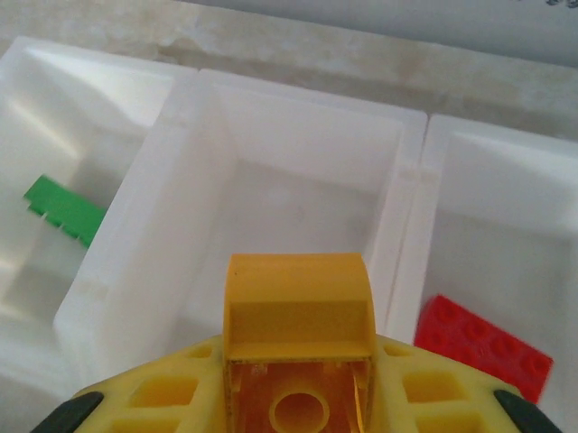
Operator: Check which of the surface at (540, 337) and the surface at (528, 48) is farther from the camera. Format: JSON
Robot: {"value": "surface at (528, 48)"}
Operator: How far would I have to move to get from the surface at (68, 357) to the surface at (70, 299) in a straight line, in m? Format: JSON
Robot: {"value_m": 0.032}
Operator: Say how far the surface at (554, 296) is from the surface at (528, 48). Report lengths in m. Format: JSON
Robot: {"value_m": 0.193}
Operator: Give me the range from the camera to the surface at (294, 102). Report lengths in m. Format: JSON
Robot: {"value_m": 0.179}
